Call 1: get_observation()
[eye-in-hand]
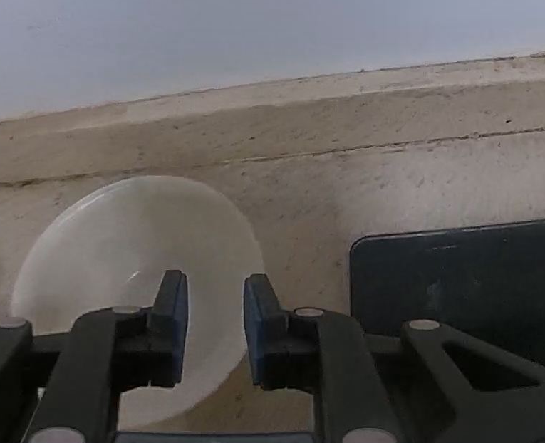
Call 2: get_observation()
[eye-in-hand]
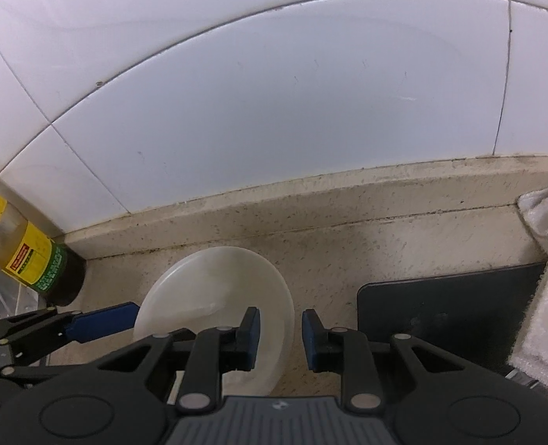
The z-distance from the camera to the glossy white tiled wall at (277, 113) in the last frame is 7 inches.
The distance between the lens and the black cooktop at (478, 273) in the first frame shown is 9 inches.
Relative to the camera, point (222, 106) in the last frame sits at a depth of 7 inches.
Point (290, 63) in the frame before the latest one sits 10 inches from the camera.
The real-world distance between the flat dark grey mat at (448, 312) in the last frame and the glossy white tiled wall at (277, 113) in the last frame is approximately 7 inches.
